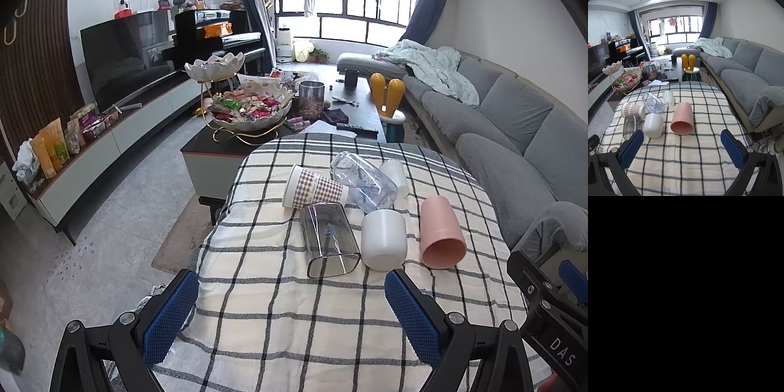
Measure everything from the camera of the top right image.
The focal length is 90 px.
[request] In the real world, how wide is the pink cup at (682,119)? Measure in centimeters.
[reply] 6.8 cm
[request] How far from the camera would you say the pink cup at (682,119) is? Measure in centimeters.
[reply] 27.1 cm
[request] how long is the pink cup at (682,119)
Measure in centimeters.
[reply] 11.9 cm
